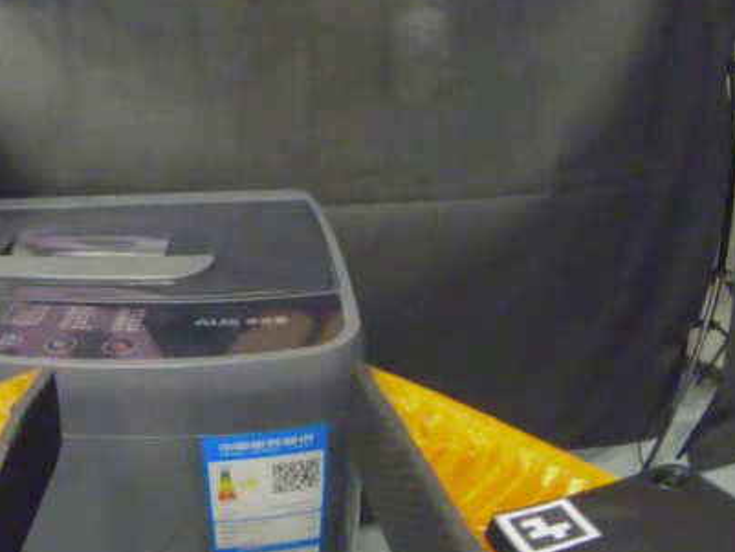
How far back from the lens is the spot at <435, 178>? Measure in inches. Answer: The distance between the camera and the spot at <435, 178> comes out to 27.5 in.
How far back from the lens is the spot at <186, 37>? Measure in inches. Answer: The distance between the camera and the spot at <186, 37> comes out to 23.1 in.
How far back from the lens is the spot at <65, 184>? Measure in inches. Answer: The distance between the camera and the spot at <65, 184> comes out to 23.9 in.
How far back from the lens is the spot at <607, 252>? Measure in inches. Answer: The distance between the camera and the spot at <607, 252> comes out to 31.3 in.
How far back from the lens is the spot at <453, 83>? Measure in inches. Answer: The distance between the camera and the spot at <453, 83> comes out to 26.5 in.
